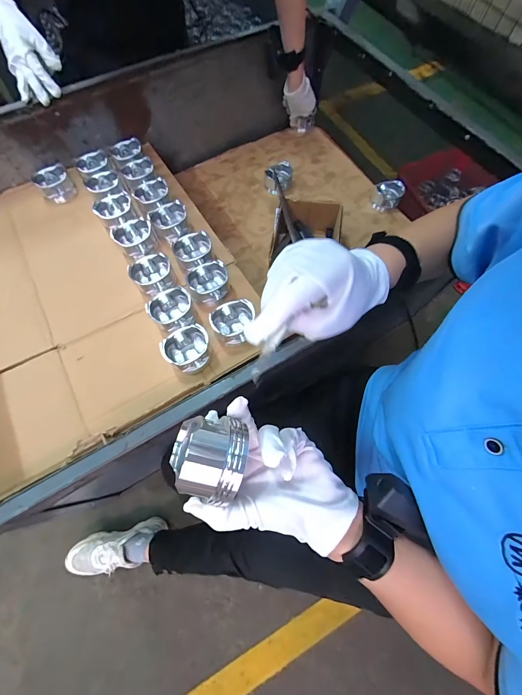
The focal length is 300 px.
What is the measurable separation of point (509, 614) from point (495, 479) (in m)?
0.08

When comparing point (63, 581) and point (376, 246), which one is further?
point (63, 581)

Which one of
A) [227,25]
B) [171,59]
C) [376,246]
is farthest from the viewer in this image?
[227,25]

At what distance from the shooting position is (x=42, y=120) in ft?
2.06

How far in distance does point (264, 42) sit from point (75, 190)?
0.54 meters

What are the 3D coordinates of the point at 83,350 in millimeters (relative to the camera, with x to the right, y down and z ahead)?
(-316, 5, 536)

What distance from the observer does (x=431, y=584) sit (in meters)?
0.27

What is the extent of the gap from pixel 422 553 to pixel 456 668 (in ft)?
0.32

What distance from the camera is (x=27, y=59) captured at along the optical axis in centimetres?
58.6

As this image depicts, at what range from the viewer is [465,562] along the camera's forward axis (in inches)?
8.86

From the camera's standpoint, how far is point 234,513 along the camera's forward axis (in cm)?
25.9

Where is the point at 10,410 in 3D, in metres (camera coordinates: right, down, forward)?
(-0.400, 0.100, 0.482)

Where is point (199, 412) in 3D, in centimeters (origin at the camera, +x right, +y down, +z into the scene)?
(-7.9, 8.3, 38.5)

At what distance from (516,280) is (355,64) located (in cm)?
80.5

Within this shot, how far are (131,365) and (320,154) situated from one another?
797 mm

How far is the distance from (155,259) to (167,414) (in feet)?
1.05

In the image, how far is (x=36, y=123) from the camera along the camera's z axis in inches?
24.77

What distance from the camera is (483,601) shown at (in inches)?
8.26

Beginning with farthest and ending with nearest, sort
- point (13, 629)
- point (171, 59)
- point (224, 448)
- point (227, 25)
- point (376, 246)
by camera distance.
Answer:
point (227, 25) → point (13, 629) → point (171, 59) → point (376, 246) → point (224, 448)

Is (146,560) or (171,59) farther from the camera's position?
(146,560)

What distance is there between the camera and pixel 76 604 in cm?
82.5

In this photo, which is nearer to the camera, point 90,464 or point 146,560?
point 90,464

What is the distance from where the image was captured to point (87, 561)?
81.0cm
